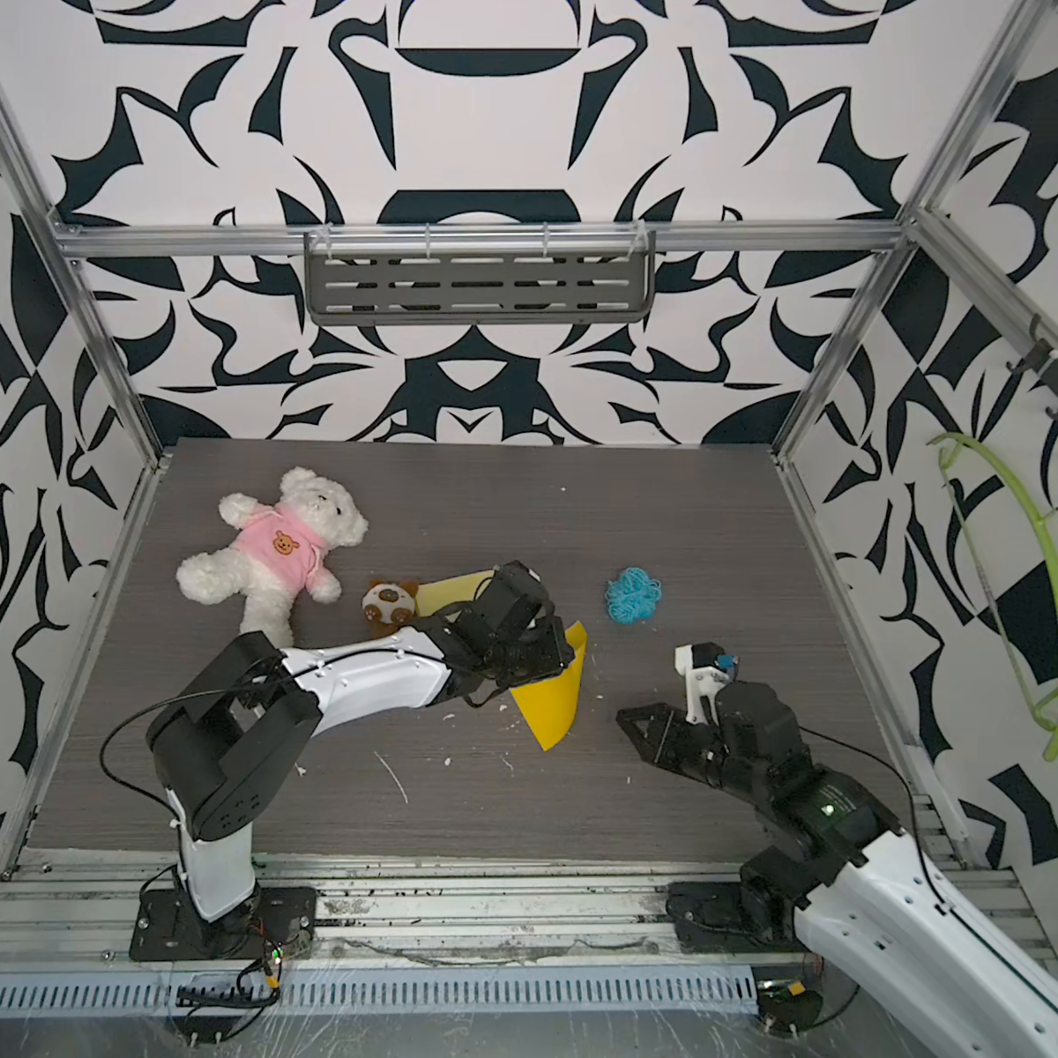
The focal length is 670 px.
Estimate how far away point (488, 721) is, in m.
0.908
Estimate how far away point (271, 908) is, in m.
0.758
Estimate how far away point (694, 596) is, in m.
1.020
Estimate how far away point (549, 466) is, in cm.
125.1
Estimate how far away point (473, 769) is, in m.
0.871
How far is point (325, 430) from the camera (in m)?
1.231
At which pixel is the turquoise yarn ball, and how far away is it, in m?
(632, 597), 0.999 m
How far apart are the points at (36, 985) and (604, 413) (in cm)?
111.8
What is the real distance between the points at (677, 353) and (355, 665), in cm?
84.3
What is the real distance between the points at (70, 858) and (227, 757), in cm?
51.0
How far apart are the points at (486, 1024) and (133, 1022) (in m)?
0.368
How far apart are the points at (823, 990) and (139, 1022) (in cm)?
72.7
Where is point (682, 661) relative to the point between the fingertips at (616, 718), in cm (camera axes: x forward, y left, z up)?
-4.3, -6.4, 7.8
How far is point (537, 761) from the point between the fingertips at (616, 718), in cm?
13.4
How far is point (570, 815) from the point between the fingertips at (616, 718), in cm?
14.3
